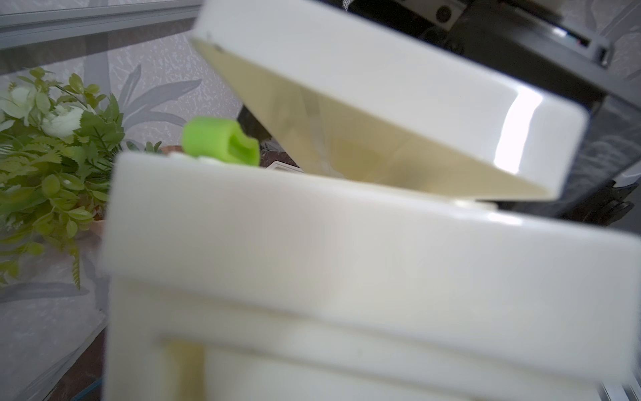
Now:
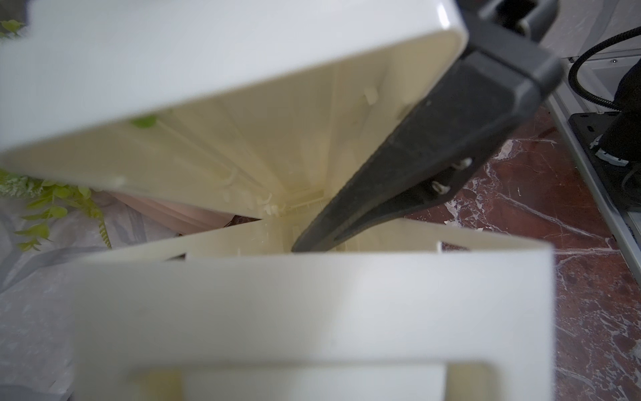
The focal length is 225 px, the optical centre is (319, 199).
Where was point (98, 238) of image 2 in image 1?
[63, 273]
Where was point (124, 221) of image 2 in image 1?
[94, 255]
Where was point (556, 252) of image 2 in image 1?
hidden
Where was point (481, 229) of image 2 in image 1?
hidden
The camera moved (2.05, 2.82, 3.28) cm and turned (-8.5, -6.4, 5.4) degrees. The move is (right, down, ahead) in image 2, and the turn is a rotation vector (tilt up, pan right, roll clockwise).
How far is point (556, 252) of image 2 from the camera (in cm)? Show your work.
Match in image 1: hidden, so can't triangulate
Depth by eye ≈ 29.5 cm
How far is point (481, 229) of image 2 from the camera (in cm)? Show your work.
Match in image 1: hidden, so can't triangulate
Depth by eye ≈ 34.1 cm
